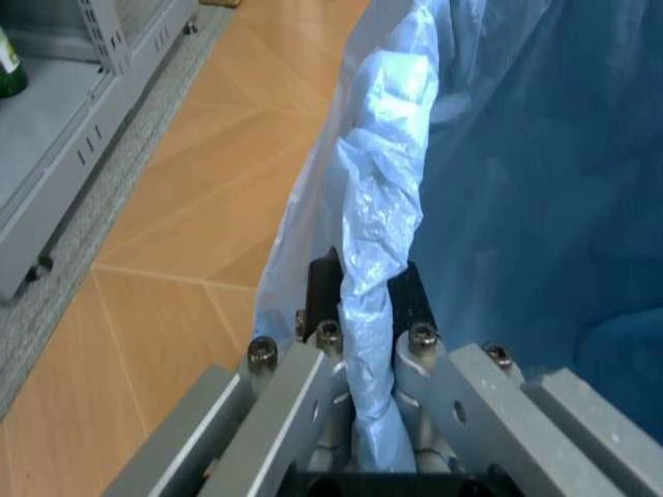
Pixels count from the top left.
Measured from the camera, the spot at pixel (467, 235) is 0.237 meters away.
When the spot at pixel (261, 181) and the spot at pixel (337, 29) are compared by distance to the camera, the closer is the spot at pixel (261, 181).
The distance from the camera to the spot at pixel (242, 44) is 0.996 meters.
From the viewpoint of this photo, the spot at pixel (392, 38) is 0.112 meters away.
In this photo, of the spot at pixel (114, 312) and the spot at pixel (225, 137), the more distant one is the spot at pixel (225, 137).
